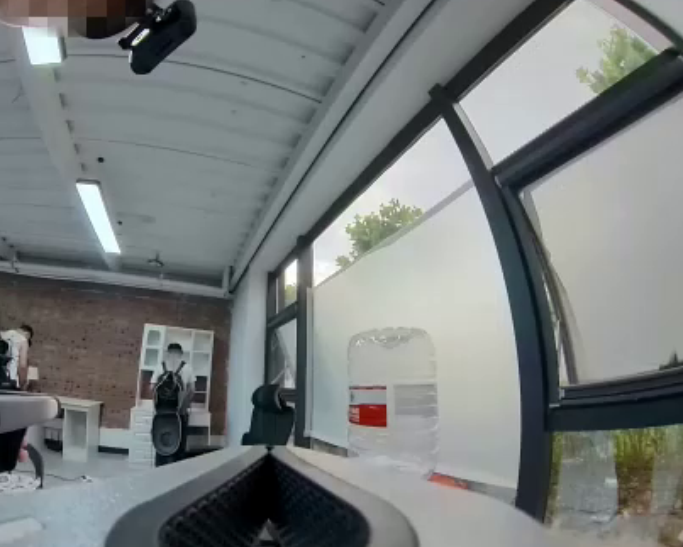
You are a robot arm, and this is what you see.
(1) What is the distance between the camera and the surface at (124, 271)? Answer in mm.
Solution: 2821 millimeters.
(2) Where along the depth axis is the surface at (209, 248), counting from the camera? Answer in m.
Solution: 3.021 meters.
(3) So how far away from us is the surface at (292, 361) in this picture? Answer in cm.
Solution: 240.5 centimeters.
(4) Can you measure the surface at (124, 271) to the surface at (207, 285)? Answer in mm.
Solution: 1266 millimeters.
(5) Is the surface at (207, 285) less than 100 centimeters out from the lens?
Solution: No.
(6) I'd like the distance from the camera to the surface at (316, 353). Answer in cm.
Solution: 204.3 centimeters.
